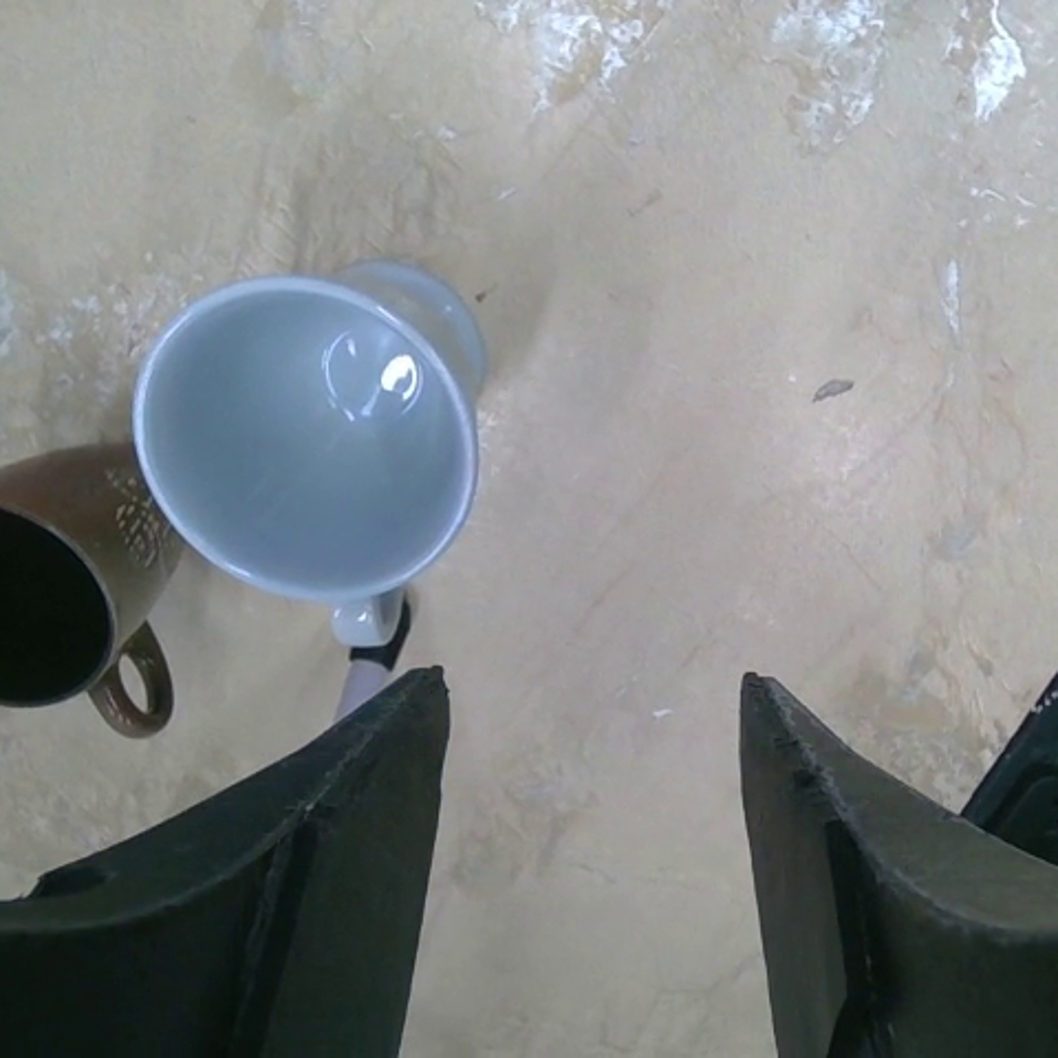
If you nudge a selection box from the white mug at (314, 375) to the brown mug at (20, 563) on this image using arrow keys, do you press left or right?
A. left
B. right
A.

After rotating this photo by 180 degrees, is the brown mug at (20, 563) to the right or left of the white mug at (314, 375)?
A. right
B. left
A.

